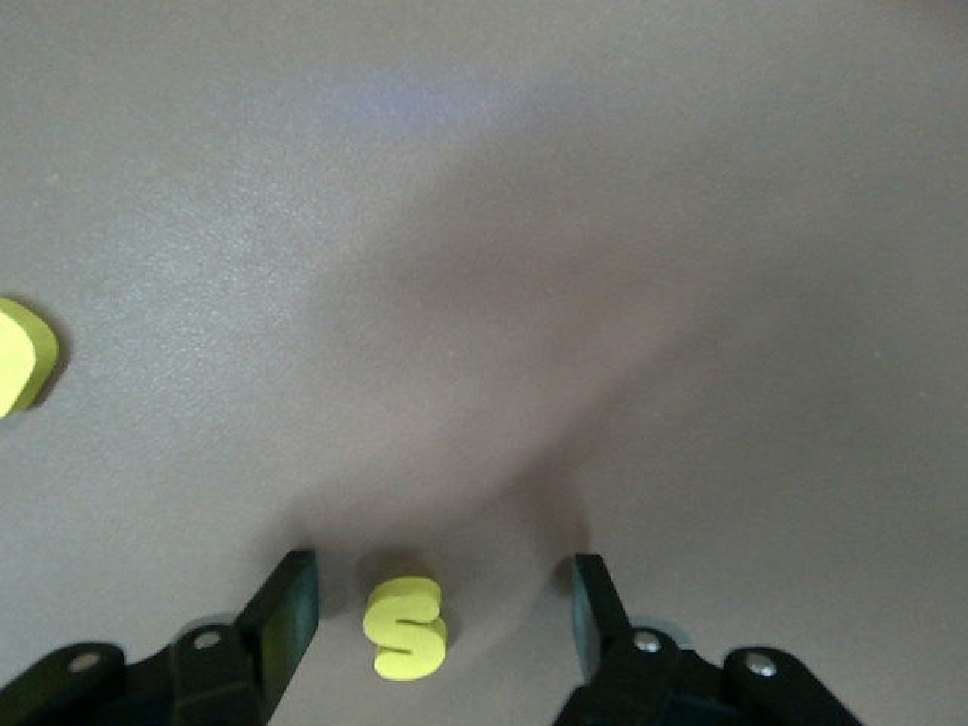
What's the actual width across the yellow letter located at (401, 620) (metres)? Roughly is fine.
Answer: Approximately 0.02 metres
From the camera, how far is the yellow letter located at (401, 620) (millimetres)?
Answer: Approximately 144 millimetres
